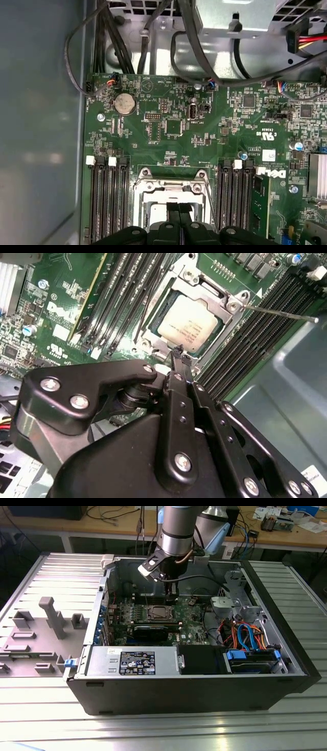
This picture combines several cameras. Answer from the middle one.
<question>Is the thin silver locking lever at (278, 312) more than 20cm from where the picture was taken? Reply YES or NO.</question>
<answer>NO.</answer>
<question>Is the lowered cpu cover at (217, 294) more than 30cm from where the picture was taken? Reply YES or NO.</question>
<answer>NO.</answer>
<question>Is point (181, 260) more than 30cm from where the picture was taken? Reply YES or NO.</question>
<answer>NO.</answer>
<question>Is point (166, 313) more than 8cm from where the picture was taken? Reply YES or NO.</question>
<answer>YES.</answer>
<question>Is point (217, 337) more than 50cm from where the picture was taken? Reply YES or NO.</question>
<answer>NO.</answer>
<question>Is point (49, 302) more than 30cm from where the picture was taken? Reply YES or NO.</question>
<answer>NO.</answer>
